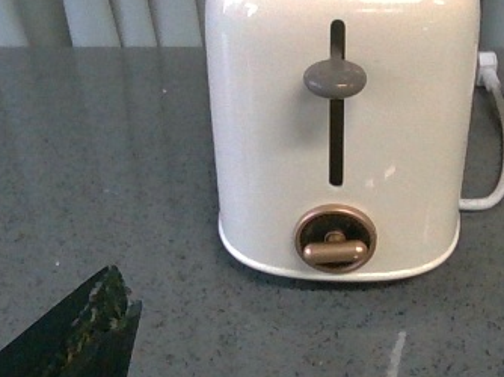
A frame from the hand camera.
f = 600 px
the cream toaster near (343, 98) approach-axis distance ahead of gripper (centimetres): 14.8
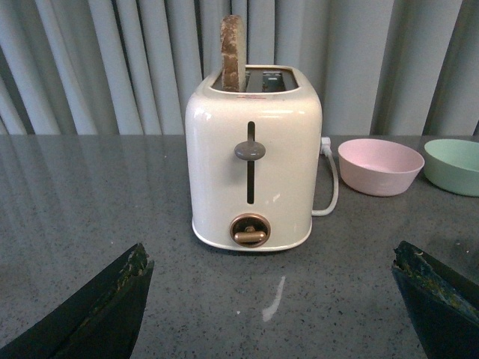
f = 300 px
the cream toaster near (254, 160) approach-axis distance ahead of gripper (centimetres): 13.2
